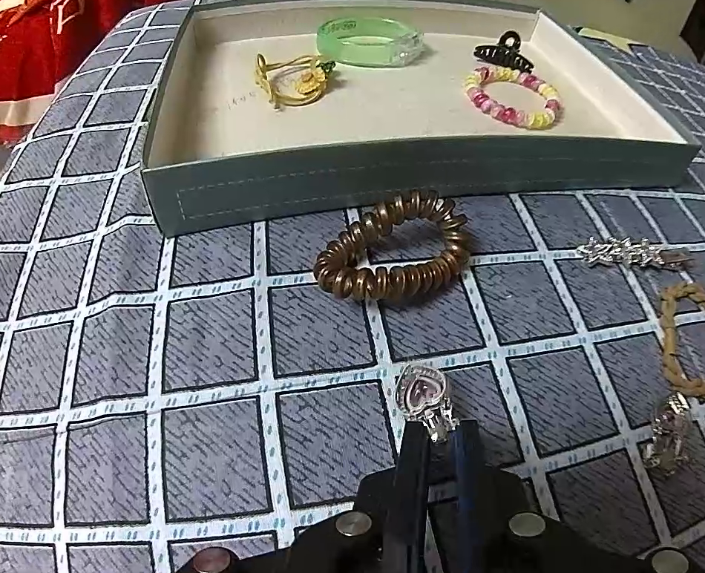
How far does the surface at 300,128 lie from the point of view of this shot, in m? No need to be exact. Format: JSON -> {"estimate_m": 0.23}
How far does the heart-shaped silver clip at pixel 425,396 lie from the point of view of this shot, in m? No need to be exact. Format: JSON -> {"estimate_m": 0.14}
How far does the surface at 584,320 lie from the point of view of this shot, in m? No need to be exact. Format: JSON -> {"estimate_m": 0.16}
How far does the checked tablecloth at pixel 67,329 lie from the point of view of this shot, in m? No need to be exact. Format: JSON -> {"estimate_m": 0.15}
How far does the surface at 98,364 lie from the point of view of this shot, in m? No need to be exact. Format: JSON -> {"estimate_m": 0.14}
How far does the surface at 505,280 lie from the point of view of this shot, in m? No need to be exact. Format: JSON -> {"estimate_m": 0.17}
